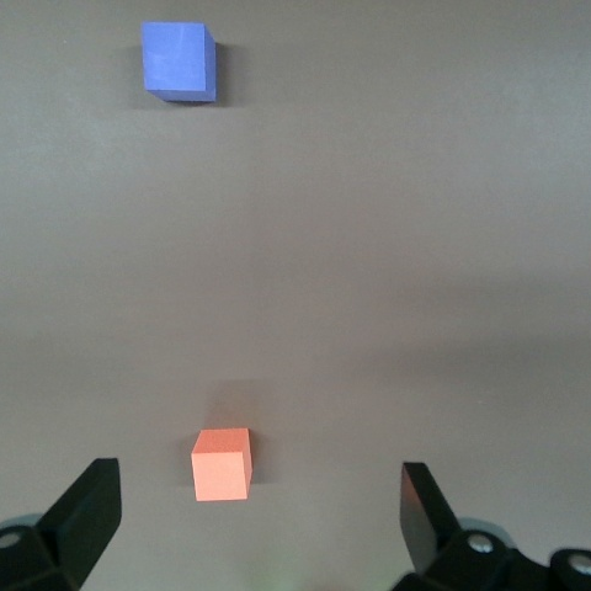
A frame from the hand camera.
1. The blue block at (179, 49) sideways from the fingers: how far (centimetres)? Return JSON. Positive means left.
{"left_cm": 9.8}
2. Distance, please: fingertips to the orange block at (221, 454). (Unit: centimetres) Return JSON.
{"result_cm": 41.3}
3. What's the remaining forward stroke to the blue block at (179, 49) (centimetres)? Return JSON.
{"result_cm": 32.2}
